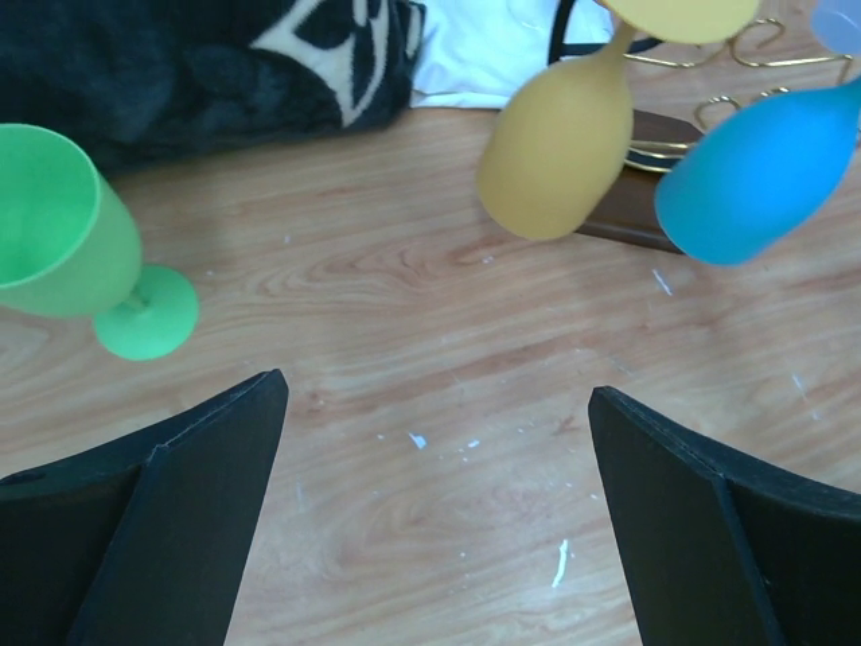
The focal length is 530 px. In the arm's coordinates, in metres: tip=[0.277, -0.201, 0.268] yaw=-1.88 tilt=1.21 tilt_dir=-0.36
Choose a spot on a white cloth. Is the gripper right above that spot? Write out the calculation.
White cloth: at (479, 54)
Where the gripper would land: (394, 465)
Error right in the image ≈ 0.057 m
Error up in the image ≈ 0.358 m
Image right, in the arm's axes = (cos(yaw), sin(yaw)) = (cos(-1.88), sin(-1.88)) = (-0.304, -0.953)
Image up, in the arm's axes = (-sin(yaw), cos(yaw)) = (0.953, -0.304)
Move = error right · image right + error up · image up = 0.057 · (-0.304, -0.953) + 0.358 · (0.953, -0.304) = (0.324, -0.163) m
Goal = tip + move = (0.277, -0.201) + (0.324, -0.163) = (0.601, -0.364) m
Length of the move = √(0.324² + (-0.163)²) = 0.363 m
Lined up (within 0.02 m)? 0.363 ≥ 0.02, so no
